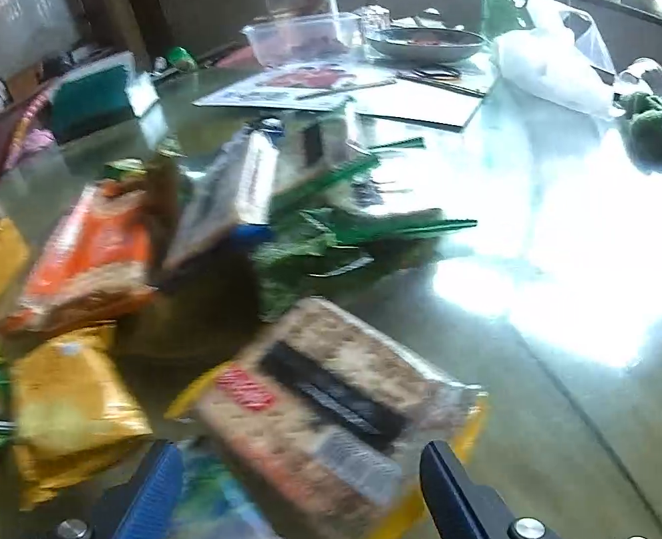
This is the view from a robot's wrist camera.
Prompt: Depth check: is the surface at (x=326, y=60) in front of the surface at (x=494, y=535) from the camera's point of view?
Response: Nope.

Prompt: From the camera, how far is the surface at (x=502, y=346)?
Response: 19.1 cm.

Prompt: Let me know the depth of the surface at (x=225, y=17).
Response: 154.0 cm.

